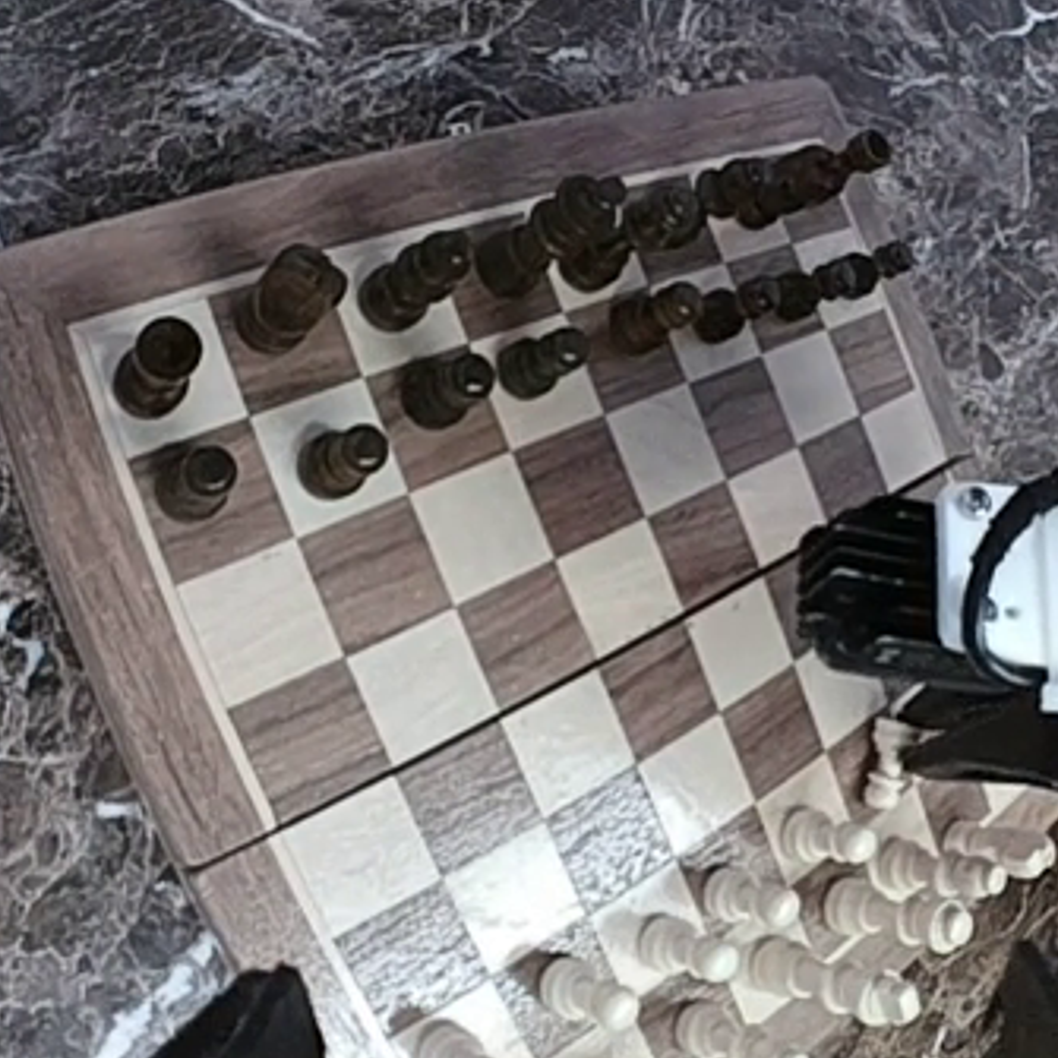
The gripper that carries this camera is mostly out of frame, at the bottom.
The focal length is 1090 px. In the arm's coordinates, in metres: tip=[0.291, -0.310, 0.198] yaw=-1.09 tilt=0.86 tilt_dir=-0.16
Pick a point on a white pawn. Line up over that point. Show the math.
White pawn: pixel (579, 996)
Spot straight below the gripper: (247, 836)
Offset right in the image ≈ 0.078 m
Offset up in the image ≈ -0.042 m
Image right, in the arm's axes = (cos(yaw), sin(yaw)) = (cos(-1.09), sin(-1.09)) = (0.462, -0.887)
Image up, in the arm's axes = (-sin(yaw), cos(yaw)) = (0.887, 0.462)
Move = offset right * image right + offset up * image up = 0.078 * (0.462, -0.887) + (-0.042) * (0.887, 0.462) = (-0.001, -0.089) m
New position = tip + move = (0.291, -0.310) + (-0.001, -0.089) = (0.290, -0.399) m
Distance to move = sqrt((-0.001)^2 + (-0.089)^2) = 0.089 m
Lined up before moving (within 0.02 m)? 0.089 >= 0.02, so no
